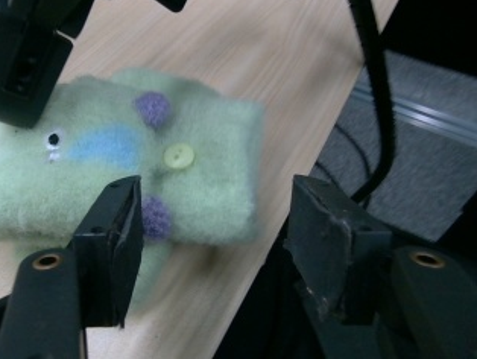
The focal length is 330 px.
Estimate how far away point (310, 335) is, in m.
0.199
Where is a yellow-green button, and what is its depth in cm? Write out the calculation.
Position in the image: (178, 152)
Opposite edges: (164, 155), (193, 155)
Size in pixels = 193 − 164 = 29 px
Physical size ≈ 1.1 cm
Depth = focal length × physical size ÷ size in pixels = 330 × 1.1 ÷ 29 = 12.5 cm
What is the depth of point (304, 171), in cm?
16.2
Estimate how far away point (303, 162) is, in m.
0.165
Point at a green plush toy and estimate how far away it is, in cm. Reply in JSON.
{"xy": [148, 125], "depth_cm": 12.9}
